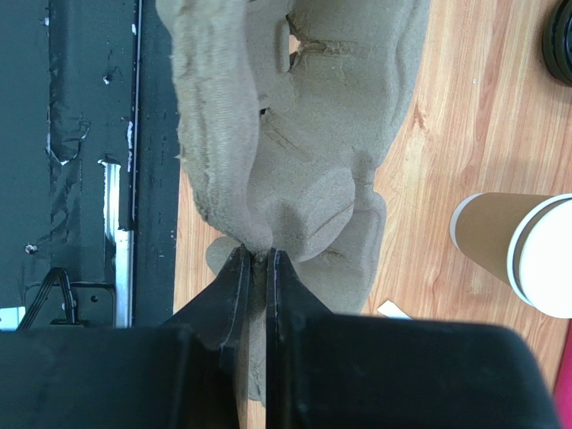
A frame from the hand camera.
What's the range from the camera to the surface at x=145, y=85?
11.7 inches
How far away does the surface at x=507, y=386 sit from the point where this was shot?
1.3 inches
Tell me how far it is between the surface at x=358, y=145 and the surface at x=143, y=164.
8.3 inches
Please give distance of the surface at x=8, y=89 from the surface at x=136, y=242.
5.9 inches
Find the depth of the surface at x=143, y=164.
12.2 inches
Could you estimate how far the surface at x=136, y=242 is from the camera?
12.7 inches
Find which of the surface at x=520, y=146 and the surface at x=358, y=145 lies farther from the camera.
The surface at x=520, y=146
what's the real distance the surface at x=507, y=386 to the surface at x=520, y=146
15.9 inches
